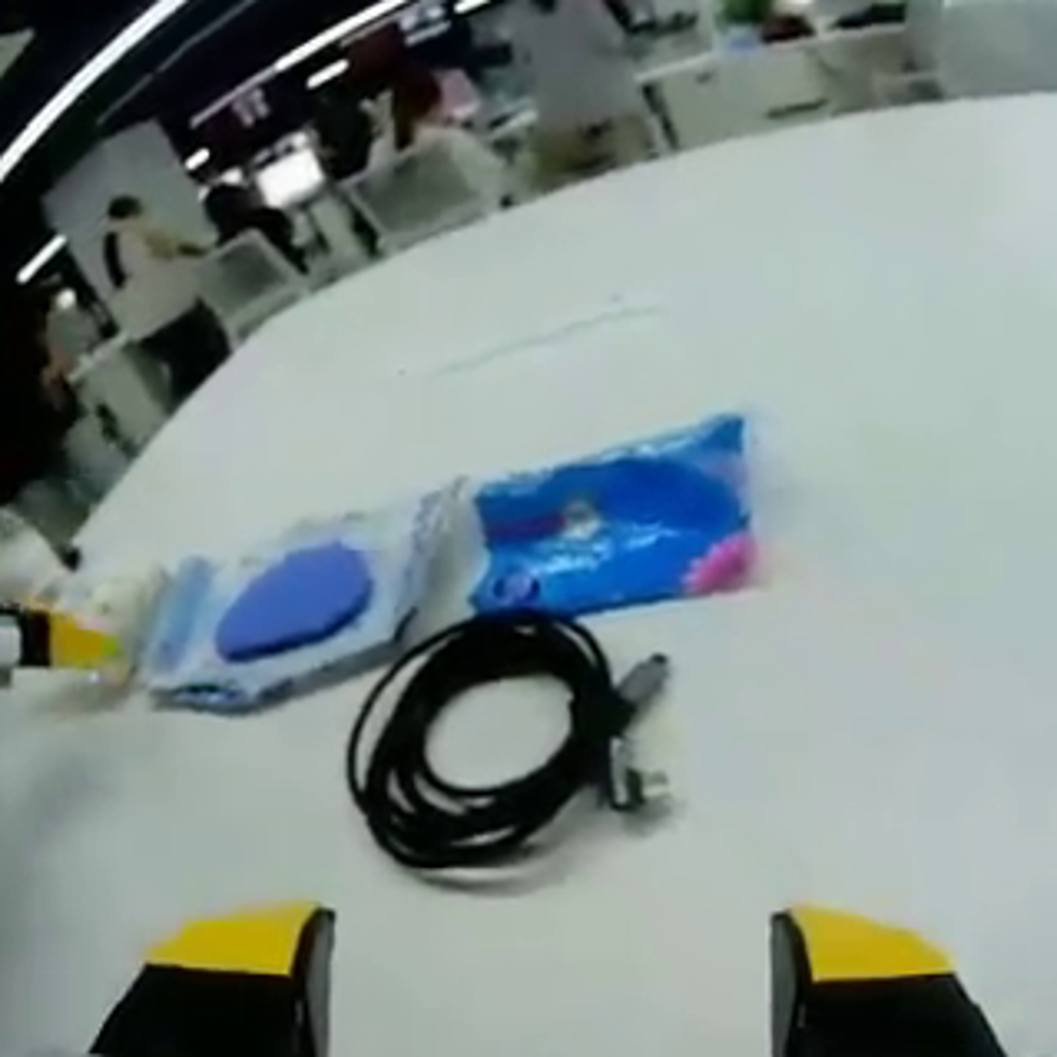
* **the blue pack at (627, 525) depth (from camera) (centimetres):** 30.6
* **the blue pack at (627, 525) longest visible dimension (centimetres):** 11.8
